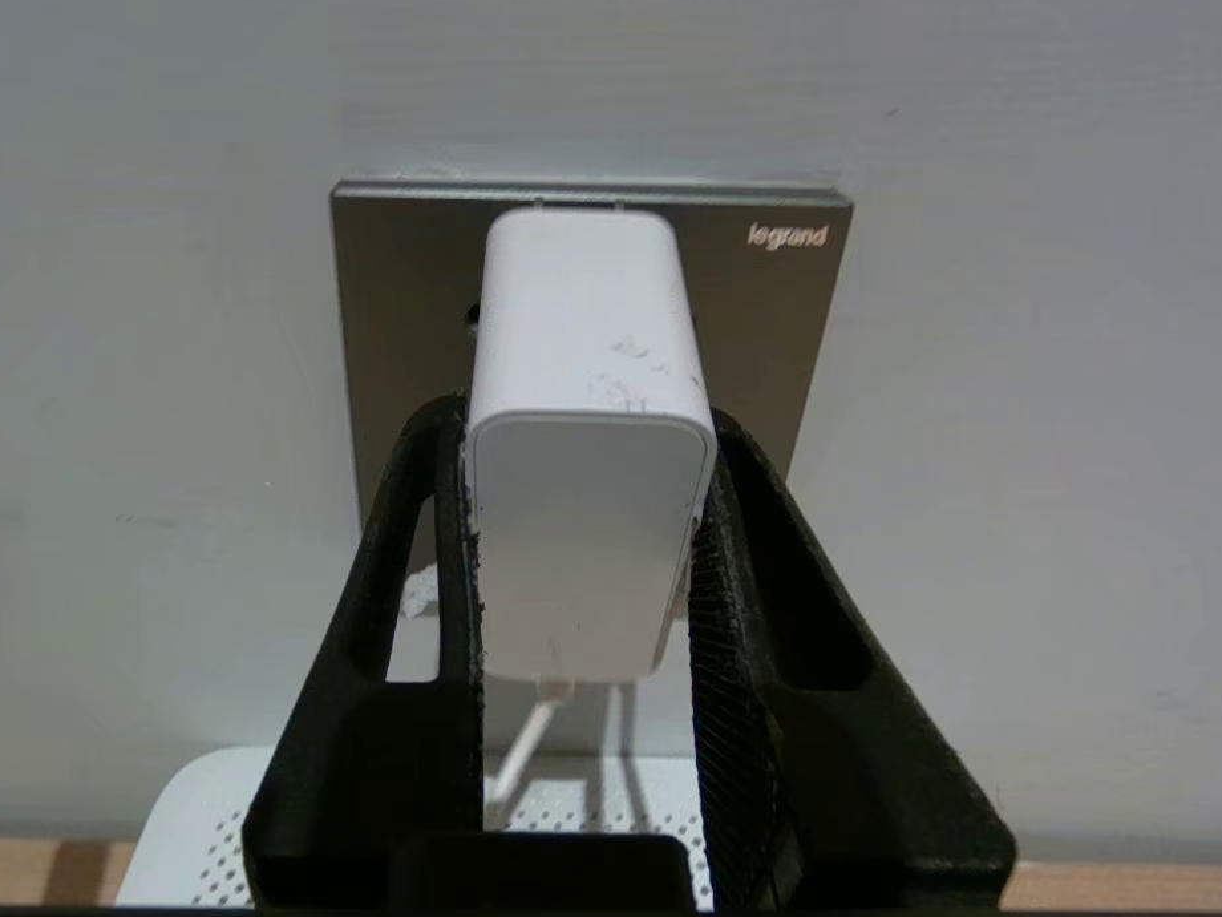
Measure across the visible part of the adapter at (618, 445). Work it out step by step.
Actual size ≈ 3.0 cm
Opposite edges: (465, 445), (715, 445)
Size in pixels = 715 - 465 = 250 px
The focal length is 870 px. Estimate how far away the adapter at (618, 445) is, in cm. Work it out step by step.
Depth = focal length × actual size / size in pixels = 870 × 3.0 / 250 = 10.4 cm
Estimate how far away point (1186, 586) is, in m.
0.19
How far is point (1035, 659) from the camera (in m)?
0.21
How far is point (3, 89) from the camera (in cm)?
13.9
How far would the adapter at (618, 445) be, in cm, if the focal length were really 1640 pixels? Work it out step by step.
Depth = focal length × actual size / size in pixels = 1640 × 3.0 / 250 = 19.7 cm
